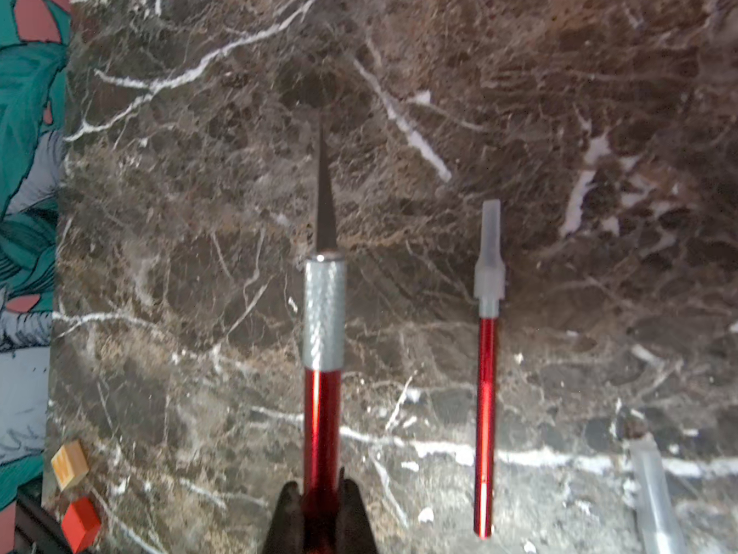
Input: Which is the more distant of the surface at 89,431 and the surface at 349,289?
Output: The surface at 89,431.
Input: Estimate the distance from the camera to the surface at 569,312. No need to be exact.
Output: Approx. 171 millimetres.
Input: the surface at 242,98 further than 100 millimetres from cam
True or false?
Output: True.
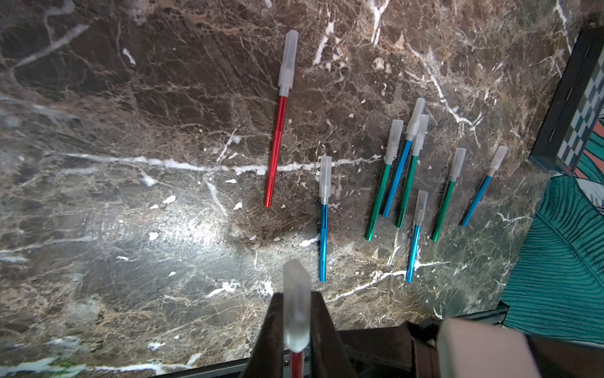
Input: Which is the more distant of the surface at 226,195 and the surface at 253,362?
Output: The surface at 226,195.
Input: Estimate the distance from the camera to the surface at 519,94. No need to be exact.
Output: Approx. 365 millimetres.
Input: the surface at 365,91 further than 300 millimetres from cam
True or false?
Output: False.
